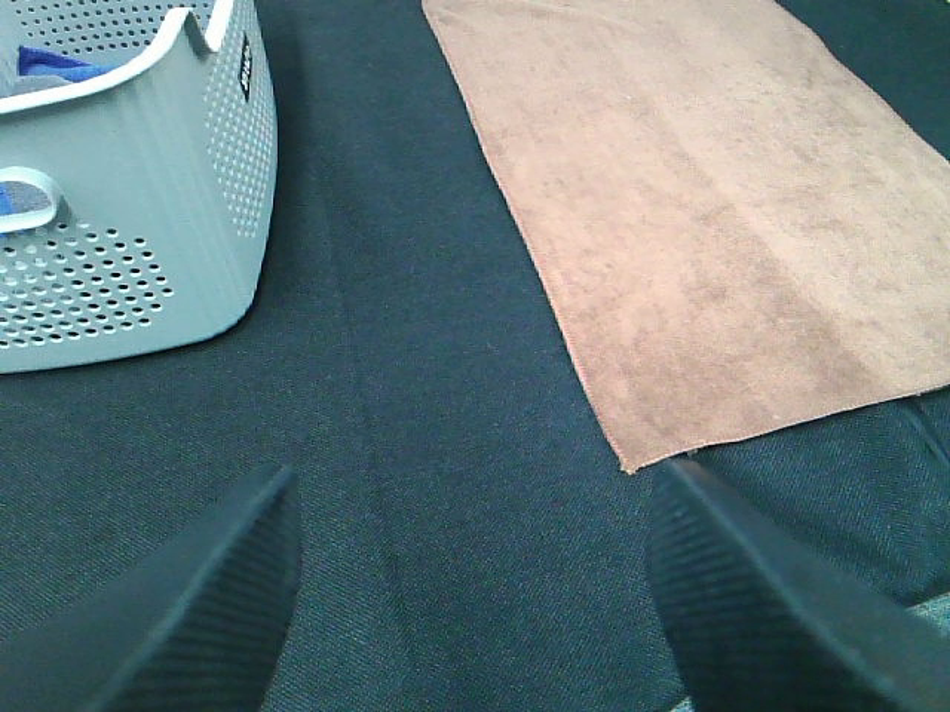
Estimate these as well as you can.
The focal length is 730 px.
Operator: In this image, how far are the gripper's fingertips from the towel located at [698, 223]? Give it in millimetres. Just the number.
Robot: 437
